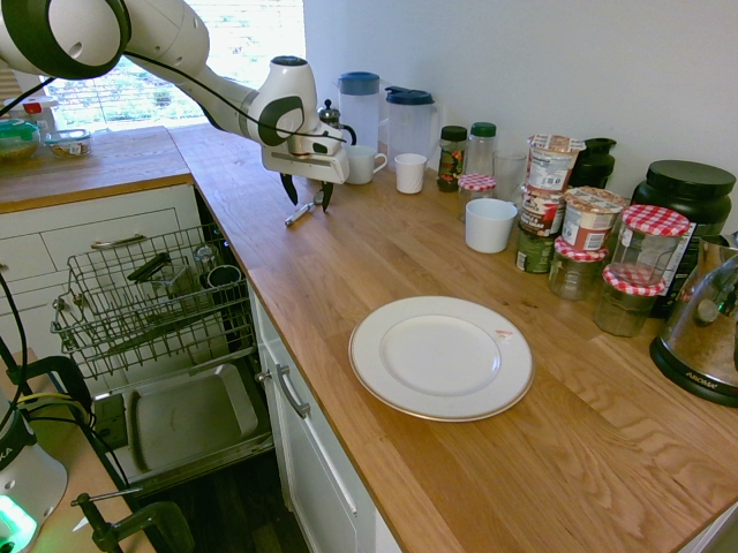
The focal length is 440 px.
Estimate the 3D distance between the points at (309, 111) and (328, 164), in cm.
11.9
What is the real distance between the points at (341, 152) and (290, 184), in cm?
16.9
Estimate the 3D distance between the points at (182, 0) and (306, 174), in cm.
44.0
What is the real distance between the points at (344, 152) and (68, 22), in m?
0.572
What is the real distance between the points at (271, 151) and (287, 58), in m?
0.212
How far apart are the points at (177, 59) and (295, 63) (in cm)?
26.3
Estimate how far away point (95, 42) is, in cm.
43.0
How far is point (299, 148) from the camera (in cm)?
90.1
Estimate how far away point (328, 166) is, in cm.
94.1
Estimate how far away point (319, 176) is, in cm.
96.8
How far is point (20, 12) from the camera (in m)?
0.392
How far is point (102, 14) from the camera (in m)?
0.429
